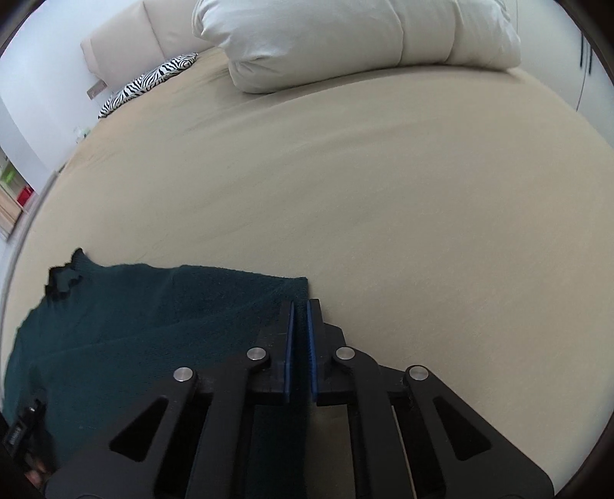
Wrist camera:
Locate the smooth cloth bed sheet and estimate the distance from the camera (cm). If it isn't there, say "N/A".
[345, 172], 21.2 cm
